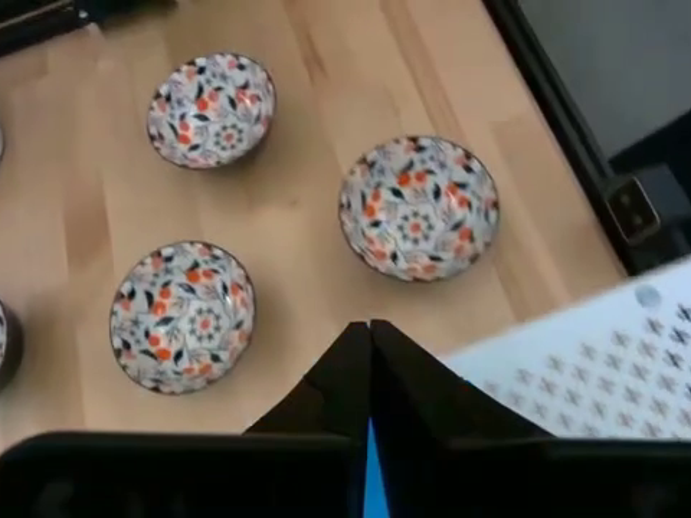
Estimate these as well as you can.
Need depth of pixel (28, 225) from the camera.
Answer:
Its depth is about 46.9 cm.
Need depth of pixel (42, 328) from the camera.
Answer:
Its depth is about 43.1 cm.
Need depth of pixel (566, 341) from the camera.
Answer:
Its depth is about 22.9 cm.
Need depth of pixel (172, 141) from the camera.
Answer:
Its depth is about 43.3 cm.
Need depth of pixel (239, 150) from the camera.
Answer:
Its depth is about 45.3 cm.
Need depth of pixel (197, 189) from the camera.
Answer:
Its depth is about 45.9 cm.
